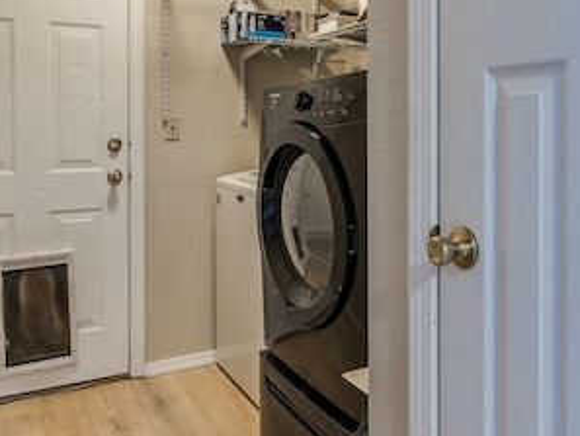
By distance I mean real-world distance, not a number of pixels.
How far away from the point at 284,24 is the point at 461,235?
193 cm

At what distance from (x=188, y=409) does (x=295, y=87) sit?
1.48 meters

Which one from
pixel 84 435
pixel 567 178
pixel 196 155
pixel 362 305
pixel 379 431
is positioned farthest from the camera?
pixel 196 155

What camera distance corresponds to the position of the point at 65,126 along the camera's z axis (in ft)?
7.97

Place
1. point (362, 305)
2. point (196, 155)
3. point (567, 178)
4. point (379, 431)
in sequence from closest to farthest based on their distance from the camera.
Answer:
point (567, 178) → point (379, 431) → point (362, 305) → point (196, 155)

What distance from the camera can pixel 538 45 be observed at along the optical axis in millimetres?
688

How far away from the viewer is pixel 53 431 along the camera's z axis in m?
2.29

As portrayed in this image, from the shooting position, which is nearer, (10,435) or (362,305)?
(362,305)

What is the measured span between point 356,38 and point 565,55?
5.83 feet

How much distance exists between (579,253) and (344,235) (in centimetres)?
78

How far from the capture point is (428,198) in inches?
35.2

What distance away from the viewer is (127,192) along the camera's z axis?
8.50 feet

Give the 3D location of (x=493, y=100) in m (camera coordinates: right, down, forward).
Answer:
(0.28, -0.17, 0.77)

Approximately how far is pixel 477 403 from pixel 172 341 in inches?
83.7

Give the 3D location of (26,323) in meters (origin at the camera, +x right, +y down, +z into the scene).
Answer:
(-1.11, 0.43, 2.47)

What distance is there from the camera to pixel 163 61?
2571mm

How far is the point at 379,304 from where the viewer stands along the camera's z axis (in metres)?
1.12

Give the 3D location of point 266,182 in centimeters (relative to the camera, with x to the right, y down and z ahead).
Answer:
(-8, -13, 191)

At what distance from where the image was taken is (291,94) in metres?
1.66

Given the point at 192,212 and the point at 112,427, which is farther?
the point at 192,212

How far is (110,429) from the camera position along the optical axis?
2300mm

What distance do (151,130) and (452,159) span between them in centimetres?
200

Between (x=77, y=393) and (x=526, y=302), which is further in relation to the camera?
(x=77, y=393)
